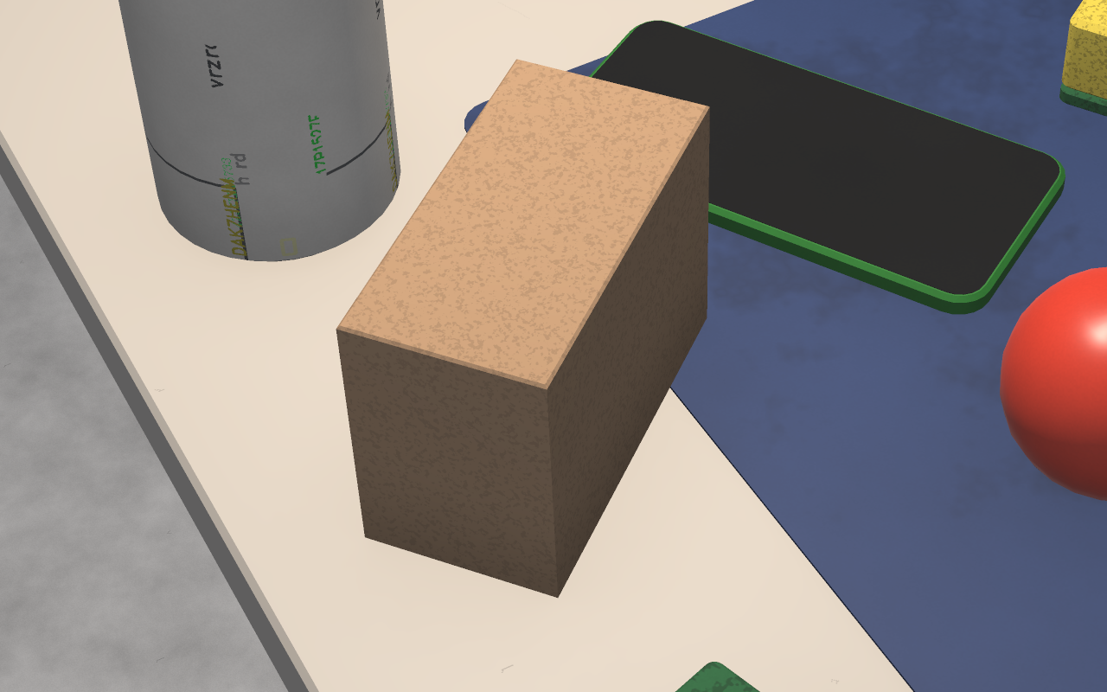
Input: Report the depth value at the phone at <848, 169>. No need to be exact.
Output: 31 in.
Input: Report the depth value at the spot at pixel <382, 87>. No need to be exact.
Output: 30 in.
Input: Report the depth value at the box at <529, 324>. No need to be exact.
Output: 25 in.
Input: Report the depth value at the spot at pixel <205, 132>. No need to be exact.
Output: 29 in.
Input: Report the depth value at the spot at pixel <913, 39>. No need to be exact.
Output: 34 in.
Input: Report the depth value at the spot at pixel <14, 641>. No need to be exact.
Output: 69 in.
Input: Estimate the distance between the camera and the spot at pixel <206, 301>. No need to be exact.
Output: About 31 in from the camera.
